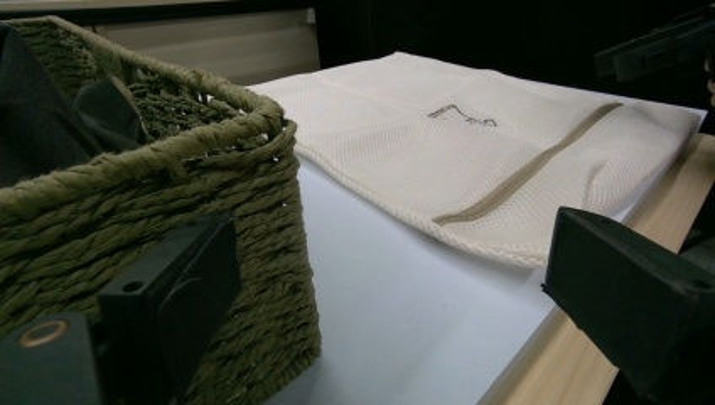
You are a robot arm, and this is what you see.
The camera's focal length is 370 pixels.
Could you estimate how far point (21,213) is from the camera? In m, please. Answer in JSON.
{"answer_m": 0.070}
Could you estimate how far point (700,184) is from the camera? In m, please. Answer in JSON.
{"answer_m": 0.316}
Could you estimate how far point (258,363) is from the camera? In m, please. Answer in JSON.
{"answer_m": 0.144}
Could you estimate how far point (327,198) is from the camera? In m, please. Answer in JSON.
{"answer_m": 0.290}
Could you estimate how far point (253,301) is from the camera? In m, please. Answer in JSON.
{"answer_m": 0.128}
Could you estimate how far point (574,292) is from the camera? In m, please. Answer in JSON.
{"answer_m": 0.083}
